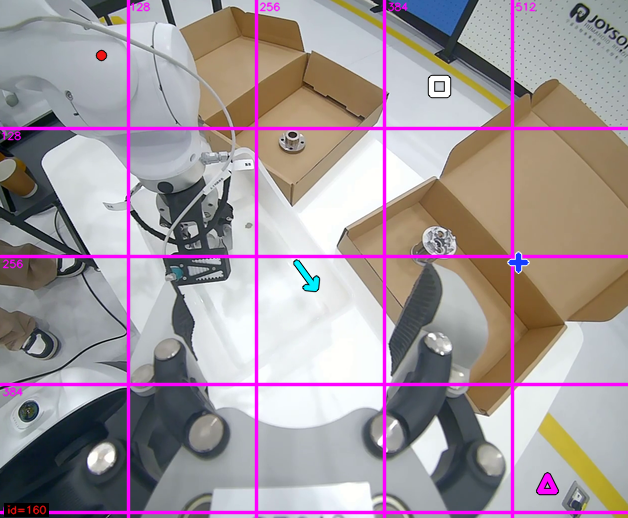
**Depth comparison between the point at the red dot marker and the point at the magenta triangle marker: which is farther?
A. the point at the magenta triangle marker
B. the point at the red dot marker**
A. the point at the magenta triangle marker

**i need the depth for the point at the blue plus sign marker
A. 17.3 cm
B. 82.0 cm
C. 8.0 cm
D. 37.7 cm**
D. 37.7 cm

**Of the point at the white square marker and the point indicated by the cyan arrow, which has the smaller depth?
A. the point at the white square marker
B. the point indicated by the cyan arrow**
B. the point indicated by the cyan arrow

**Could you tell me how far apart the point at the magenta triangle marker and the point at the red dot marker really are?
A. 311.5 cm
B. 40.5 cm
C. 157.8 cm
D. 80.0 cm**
C. 157.8 cm

